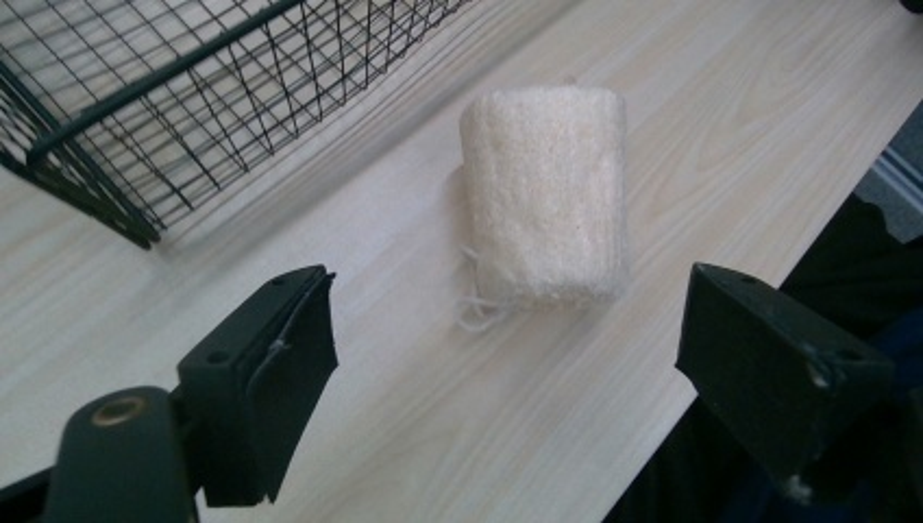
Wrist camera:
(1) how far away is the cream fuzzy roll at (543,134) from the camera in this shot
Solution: 16.6 cm.
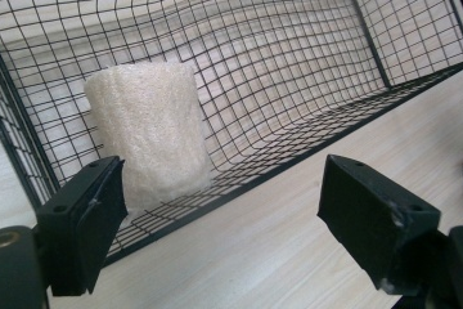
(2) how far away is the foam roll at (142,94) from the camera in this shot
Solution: 14.6 cm.
